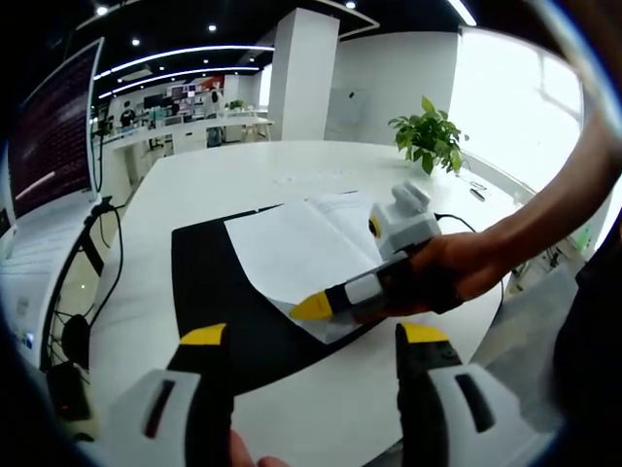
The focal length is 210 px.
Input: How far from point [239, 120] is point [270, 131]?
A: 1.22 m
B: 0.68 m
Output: B: 0.68 m
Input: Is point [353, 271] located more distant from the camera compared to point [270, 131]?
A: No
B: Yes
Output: A: No
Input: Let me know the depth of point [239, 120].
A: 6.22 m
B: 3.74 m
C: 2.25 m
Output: C: 2.25 m
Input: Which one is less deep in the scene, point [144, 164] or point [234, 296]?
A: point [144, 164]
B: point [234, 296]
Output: B: point [234, 296]
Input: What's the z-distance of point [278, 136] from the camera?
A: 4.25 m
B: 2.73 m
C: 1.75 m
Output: B: 2.73 m
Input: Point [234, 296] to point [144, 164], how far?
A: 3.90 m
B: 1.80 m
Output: A: 3.90 m
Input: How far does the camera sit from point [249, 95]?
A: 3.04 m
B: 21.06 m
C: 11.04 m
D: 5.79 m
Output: D: 5.79 m
